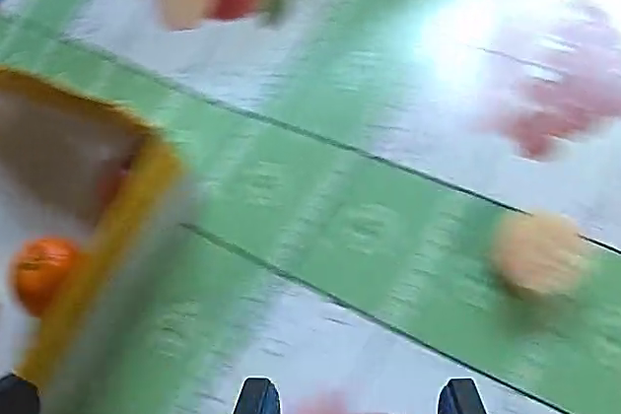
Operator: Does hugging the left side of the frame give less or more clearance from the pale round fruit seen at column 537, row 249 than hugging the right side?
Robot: more
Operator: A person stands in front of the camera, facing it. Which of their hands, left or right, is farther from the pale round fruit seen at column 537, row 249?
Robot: right
